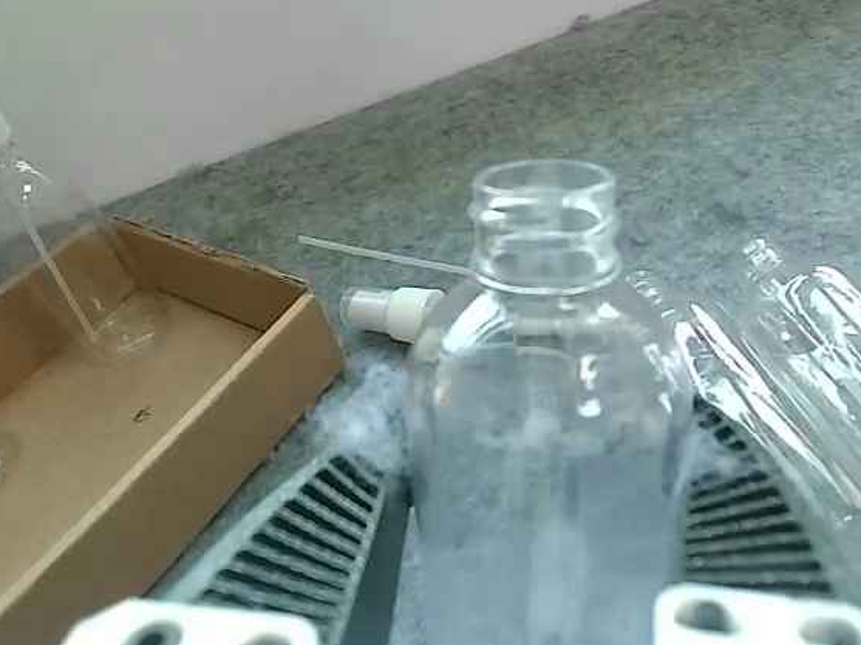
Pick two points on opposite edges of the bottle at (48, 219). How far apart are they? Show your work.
Actual span ≈ 4.2 cm
Edge pixels: (3, 262), (79, 192)
Span in the image = √((79 − 3)² + (262 − 192)²) = 103 px
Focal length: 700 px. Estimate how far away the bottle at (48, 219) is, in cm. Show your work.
Distance from the camera = focal length × actual span ÷ span in the image = 700 × 4.2 ÷ 103 = 28.5 cm
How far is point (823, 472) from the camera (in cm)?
20.7
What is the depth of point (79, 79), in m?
0.385
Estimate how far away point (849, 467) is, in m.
0.206
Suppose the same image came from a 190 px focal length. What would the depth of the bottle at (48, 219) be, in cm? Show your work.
Distance from the camera = focal length × actual span ÷ span in the image = 190 × 4.2 ÷ 103 = 7.7 cm
